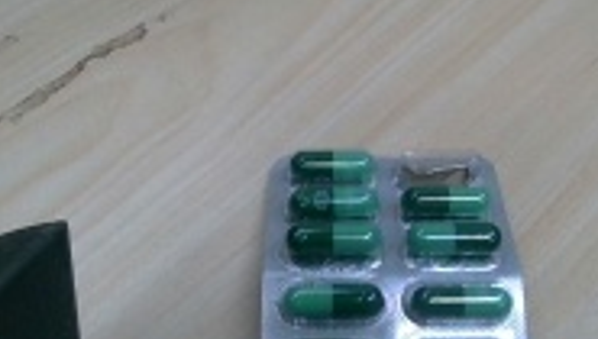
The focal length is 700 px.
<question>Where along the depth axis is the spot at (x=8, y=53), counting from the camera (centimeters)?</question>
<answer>The camera is 20.6 cm from the spot at (x=8, y=53).</answer>
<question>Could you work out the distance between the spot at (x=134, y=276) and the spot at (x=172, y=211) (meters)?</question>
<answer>It comes to 0.019 m.</answer>
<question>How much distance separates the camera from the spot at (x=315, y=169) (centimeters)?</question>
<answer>That's 17.8 cm.</answer>
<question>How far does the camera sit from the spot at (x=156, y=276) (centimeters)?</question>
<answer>It's roughly 17.1 cm from the lens.</answer>
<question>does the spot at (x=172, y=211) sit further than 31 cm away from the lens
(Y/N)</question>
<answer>N</answer>
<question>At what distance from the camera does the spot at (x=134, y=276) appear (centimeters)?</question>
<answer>17.1 cm.</answer>
